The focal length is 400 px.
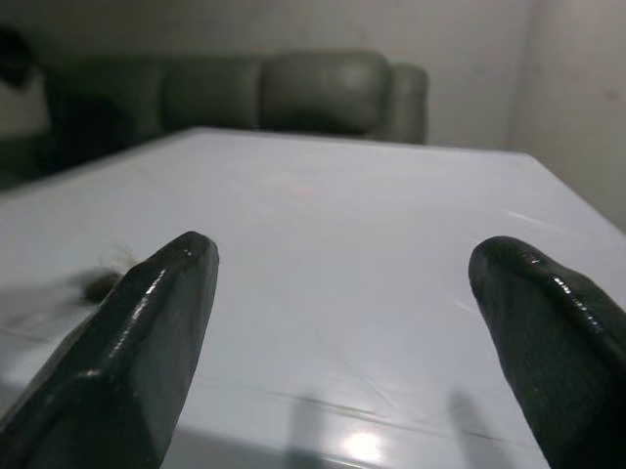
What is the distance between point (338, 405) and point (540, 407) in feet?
0.496

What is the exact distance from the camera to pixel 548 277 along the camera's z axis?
0.244 feet

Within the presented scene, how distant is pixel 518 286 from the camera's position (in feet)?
0.262

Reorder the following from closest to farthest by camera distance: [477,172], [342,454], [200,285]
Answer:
[200,285], [342,454], [477,172]

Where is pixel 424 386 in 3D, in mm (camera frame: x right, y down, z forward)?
(64, 90, 220)

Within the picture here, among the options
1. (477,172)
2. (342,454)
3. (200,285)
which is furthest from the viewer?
(477,172)

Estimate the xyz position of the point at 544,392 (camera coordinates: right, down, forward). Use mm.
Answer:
(44, 31, 72)

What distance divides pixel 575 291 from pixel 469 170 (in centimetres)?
80.9

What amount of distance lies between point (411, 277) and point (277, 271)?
11.6 cm

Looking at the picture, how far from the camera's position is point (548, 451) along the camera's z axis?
0.235 ft

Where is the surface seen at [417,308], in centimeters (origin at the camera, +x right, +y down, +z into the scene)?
(8.0, 6.1, 29.2)

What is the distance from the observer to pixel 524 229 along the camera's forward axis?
17.33 inches

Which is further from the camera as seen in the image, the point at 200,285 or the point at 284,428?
the point at 284,428

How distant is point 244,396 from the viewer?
0.707ft

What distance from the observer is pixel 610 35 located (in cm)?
85.4

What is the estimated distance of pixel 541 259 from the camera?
0.080 metres

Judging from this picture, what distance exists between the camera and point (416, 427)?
19.6 centimetres

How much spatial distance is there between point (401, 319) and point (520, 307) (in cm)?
20.7

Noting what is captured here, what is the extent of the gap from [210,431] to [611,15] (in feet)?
3.689

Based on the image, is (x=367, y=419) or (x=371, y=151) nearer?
(x=367, y=419)

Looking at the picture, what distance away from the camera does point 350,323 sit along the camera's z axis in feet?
0.903

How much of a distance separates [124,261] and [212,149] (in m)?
0.574

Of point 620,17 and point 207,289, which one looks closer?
point 207,289
